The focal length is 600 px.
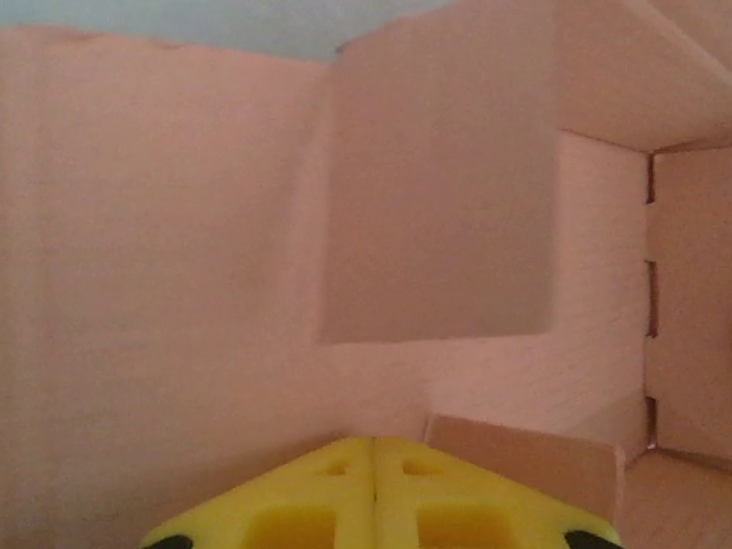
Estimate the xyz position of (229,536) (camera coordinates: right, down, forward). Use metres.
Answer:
(-0.015, 0.028, 0.065)

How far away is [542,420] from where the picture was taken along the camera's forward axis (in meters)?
0.155

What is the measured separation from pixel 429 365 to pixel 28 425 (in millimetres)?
73

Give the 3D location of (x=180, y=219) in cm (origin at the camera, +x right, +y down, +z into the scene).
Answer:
(-2.7, -0.8, 8.5)

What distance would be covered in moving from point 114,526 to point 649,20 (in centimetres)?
10.8

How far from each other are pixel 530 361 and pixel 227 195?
0.092m

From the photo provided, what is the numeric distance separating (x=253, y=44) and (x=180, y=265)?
4.0 centimetres

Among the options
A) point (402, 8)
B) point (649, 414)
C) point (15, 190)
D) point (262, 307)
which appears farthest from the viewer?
point (649, 414)

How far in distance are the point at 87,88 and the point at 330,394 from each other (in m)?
0.061

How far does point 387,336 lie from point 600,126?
0.099 metres

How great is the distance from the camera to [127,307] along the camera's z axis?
81 millimetres

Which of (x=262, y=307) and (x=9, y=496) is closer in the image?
(x=9, y=496)

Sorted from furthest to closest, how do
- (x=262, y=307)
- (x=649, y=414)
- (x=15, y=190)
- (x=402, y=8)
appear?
(x=649, y=414)
(x=402, y=8)
(x=262, y=307)
(x=15, y=190)

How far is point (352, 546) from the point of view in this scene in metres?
0.062

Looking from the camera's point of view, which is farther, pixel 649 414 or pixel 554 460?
pixel 649 414

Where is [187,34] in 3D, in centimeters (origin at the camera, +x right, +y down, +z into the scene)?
(-2.8, -3.7, 9.1)

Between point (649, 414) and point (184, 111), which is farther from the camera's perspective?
point (649, 414)

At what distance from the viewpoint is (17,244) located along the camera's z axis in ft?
0.240

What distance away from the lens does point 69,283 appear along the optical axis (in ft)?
0.252

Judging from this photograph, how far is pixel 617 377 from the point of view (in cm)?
18.5

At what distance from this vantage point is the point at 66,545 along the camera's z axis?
0.078m

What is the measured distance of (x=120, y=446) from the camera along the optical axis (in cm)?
8.2

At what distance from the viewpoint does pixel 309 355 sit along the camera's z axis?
0.101 meters
